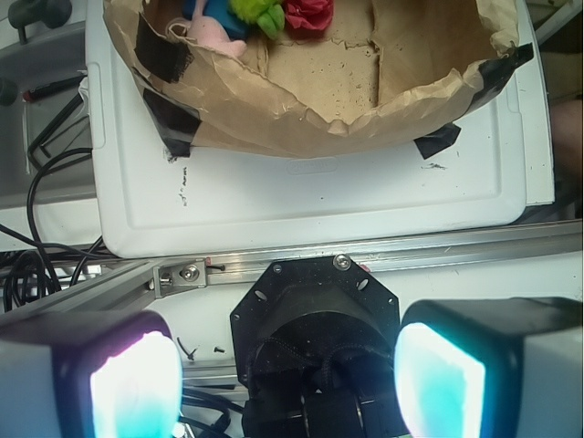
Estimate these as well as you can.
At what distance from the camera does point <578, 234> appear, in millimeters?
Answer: Looks like 286 millimeters.
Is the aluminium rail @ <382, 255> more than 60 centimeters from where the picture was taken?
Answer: no
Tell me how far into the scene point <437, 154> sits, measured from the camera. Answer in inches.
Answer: Point <437, 154> sits about 11.3 inches away.
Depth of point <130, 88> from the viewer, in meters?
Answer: 0.289 meters from the camera.
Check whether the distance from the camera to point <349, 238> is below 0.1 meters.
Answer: no
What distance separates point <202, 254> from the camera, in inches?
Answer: It's 11.2 inches away.
